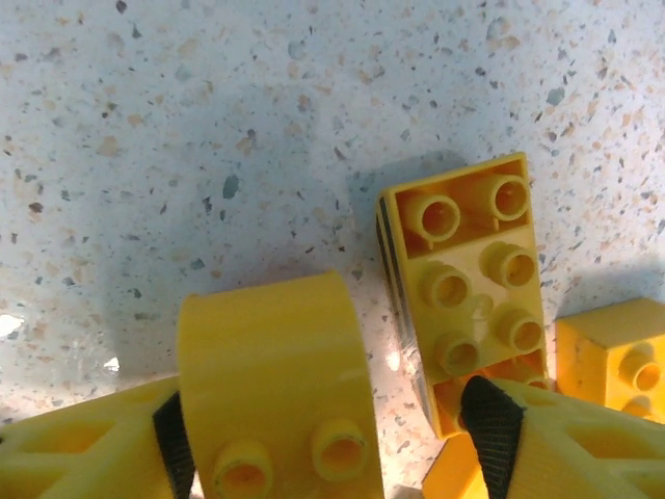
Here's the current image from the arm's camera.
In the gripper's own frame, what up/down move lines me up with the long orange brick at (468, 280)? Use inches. up by 1.1
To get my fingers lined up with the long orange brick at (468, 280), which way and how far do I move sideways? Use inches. right by 1.1
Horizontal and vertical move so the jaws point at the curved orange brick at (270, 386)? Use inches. left by 0.4, up by 0.8
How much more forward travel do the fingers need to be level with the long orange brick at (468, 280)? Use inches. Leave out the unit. 0.3
